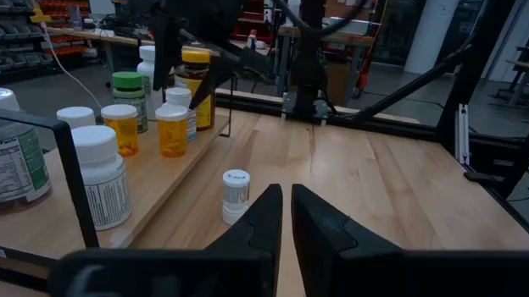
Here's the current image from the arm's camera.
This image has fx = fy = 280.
Point (513, 117) or the light-wood shelf at (169, 179), which one's closer?
light-wood shelf at (169, 179)
From this vantage point, how far off is point (261, 176) in centimetres? Digits only.
47.2
Could you estimate how far point (202, 201) is from the camera in centimetres? Digits only.
39.8
distance camera point (368, 27)
Report lengths in centimetres. Digits only.
222.9
Please report the distance between the lens and point (174, 30). Report lengths in centimetres. Digits only.
33.6
What's the depth of point (55, 231) in this frame in centimetres? Digits only.
26.4
Camera-to-point (432, 106) range in centimetres? Digits only.
332.5
Any idea how far the light-wood shelf at (169, 179) is from point (202, 201) in centimetres? Digits only.
6.0
